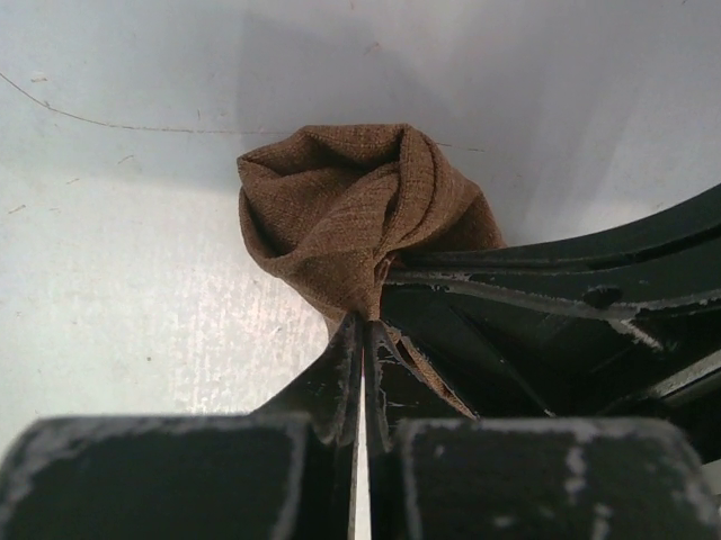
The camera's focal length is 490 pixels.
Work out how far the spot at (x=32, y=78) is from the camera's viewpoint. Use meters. 0.133m, roughly.
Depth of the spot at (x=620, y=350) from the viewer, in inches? About 5.0in.
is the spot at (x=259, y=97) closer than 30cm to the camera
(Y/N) Y
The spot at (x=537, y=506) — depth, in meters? Its depth is about 0.030m.
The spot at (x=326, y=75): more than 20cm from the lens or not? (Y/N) N
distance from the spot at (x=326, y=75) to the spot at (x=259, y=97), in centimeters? Around 2.2cm.
